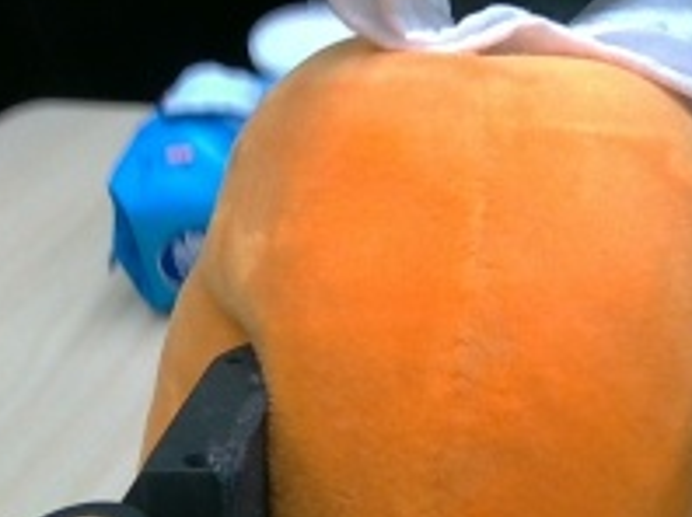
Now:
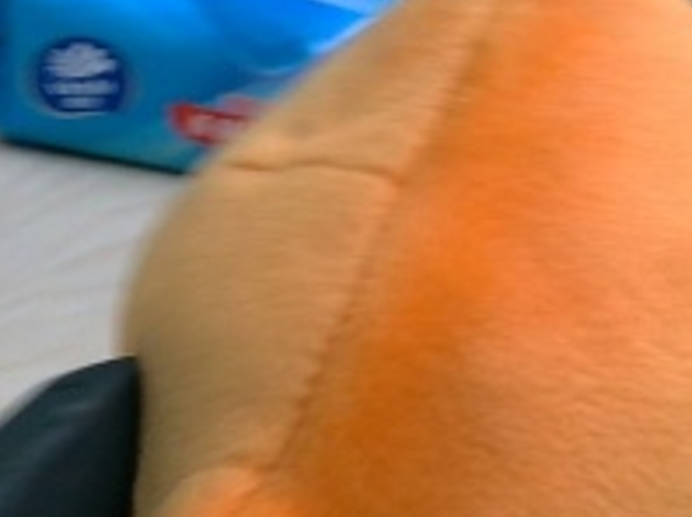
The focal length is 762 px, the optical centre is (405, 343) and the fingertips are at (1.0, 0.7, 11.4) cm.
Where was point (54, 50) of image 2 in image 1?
[173, 242]
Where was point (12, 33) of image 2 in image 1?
[140, 240]
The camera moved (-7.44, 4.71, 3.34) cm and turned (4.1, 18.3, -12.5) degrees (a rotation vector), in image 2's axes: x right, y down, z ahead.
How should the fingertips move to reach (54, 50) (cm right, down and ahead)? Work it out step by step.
In image 1: (173, 242)
Lens distortion: small
With the camera's turn undone = (173, 242) rotated by (-4.1, -18.3, 12.5) degrees = (-99, 201)
Parallax in x = -99 - 54 = -153 px
Pixels from centre = -99 - 405 = -504 px
Depth = (focal length * move right - pixels from centre * move ahead) / parallax = (762 * (-7.44) - (-504) * 3.34) / (-153) = (-5669.28 - (-1683.36)) / (-153) = -3985.92 / (-153) = 26.1 cm
Right of the camera = (x - centre x) * depth / focal length = (54 - 405) * 26.1 / 762 = -12.0 cm
Down from the camera = (y - centre y) * depth / focal length = (50 - 343) * 26.1 / 762 = -10.0 cm
Offset = (right, down, depth) - fingertips = (-12.0, -10.0, 26.1) - (1.0, 0.7, 11.4) = (-13.0, -10.7, 14.7) cm
Between the fingers? no
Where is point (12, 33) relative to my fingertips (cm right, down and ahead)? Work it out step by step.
In image 1: (140, 240)
Lens distortion: small
With the camera's turn undone = (140, 240) rotated by (-4.1, -18.3, 12.5) degrees = (-142, 188)
Parallax in y = 188 - 33 = 155 px
Pixels from centre = 188 - 343 = -155 px
Depth = (focal length * move down - pixels from centre * move ahead) / parallax = (762 * 4.71 - (-155) * 3.34) / 155 = (3589.02 - (-517.7)) / 155 = 4106.72 / 155 = 26.5 cm
Right of the camera ≈ -13.8 cm
Down from the camera ≈ -10.9 cm
Offset = (right, down, depth) - fingertips = (-13.8, -10.9, 26.5) - (1.0, 0.7, 11.4) = (-14.8, -11.6, 15.1) cm
Between the fingers? no
